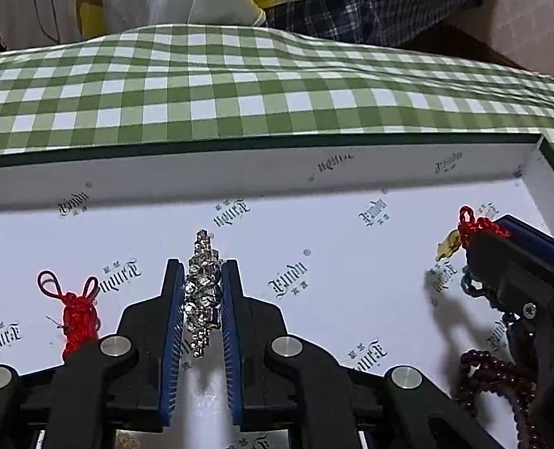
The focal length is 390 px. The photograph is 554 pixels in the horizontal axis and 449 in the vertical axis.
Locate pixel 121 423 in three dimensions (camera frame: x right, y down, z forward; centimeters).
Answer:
(-2.9, 4.1, 6.6)

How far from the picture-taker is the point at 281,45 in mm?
302

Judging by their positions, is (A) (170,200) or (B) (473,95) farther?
(B) (473,95)

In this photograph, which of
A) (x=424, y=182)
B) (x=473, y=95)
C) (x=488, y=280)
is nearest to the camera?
(x=488, y=280)

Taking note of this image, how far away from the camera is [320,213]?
0.185 metres

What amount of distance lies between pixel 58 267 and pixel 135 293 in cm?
3.8

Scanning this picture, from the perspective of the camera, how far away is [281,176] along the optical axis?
18.1 centimetres

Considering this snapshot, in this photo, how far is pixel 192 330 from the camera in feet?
0.384

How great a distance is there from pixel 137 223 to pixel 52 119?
3.95 inches

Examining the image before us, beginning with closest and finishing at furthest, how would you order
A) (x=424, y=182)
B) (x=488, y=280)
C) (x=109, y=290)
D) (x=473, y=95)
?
(x=488, y=280)
(x=109, y=290)
(x=424, y=182)
(x=473, y=95)

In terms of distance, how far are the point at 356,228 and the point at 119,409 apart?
5.54 inches

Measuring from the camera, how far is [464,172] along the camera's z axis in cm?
20.9

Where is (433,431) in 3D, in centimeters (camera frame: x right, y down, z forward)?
(3.2, 4.1, 6.3)

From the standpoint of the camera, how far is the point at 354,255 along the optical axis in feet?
0.572

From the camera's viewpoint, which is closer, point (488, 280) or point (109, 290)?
point (488, 280)

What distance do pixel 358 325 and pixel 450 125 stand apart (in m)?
0.159

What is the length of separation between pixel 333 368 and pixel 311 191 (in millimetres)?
124

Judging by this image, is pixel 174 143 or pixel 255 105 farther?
pixel 255 105

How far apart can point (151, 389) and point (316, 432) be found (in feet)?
0.111

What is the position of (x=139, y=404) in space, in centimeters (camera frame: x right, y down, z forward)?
(-2.5, 3.6, 6.6)

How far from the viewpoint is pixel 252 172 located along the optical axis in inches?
6.91

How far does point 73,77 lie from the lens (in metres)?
0.222

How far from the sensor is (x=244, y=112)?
0.216 meters
